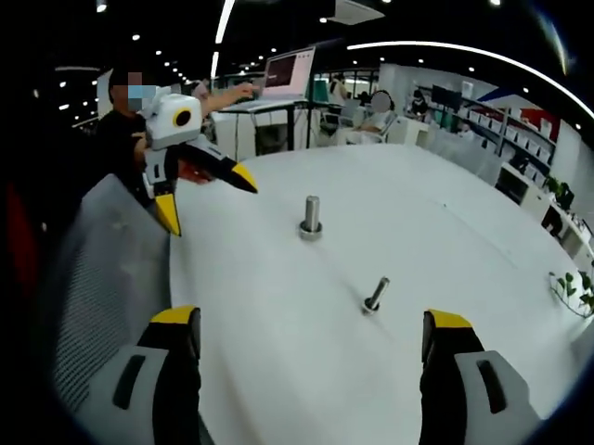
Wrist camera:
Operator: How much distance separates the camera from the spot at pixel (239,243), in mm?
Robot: about 294 millimetres
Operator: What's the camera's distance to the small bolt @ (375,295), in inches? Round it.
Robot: about 7 inches
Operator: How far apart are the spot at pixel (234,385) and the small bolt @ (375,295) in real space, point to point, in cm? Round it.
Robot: about 17 centimetres
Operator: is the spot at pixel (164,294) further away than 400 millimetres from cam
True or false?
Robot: false
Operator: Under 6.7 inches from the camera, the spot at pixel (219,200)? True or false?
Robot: false
